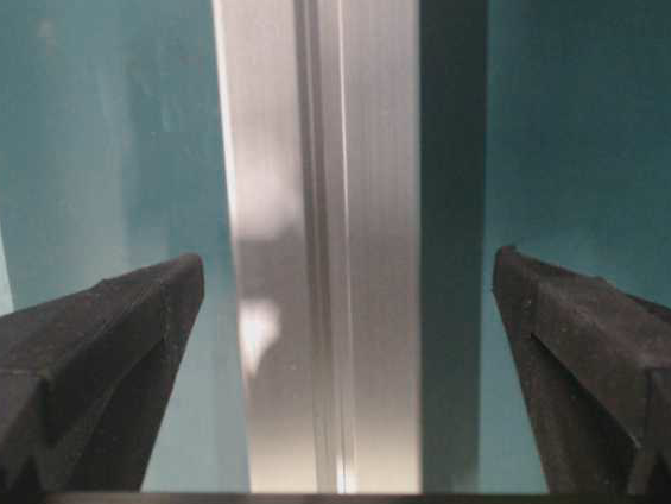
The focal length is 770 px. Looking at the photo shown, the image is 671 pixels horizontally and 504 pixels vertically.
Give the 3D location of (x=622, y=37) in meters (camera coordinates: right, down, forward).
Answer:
(0.062, -0.046, 0.167)

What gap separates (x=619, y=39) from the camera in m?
0.167

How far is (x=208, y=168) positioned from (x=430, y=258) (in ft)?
0.181

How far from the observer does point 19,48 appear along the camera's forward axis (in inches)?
6.47

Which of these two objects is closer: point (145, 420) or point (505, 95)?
point (145, 420)

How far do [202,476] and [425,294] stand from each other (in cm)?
7.4

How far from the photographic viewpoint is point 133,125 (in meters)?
0.170

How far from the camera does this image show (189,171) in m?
0.173

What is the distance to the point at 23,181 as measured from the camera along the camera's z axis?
173 millimetres

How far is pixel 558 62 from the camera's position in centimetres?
16.8

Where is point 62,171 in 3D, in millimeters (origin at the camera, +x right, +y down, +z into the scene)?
(-61, -18, 173)

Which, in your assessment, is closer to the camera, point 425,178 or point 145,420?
point 145,420

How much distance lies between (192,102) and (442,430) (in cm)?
10.0

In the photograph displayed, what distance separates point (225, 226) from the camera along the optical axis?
17.8cm

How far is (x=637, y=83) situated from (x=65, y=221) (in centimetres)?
13.2

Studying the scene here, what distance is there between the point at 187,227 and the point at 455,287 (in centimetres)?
6.4

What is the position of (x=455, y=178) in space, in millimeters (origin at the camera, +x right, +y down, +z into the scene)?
(27, -17, 175)

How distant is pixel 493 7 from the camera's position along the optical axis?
6.48 inches

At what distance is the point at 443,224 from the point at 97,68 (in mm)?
84

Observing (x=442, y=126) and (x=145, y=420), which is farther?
(x=442, y=126)

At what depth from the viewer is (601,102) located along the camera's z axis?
17.1 centimetres
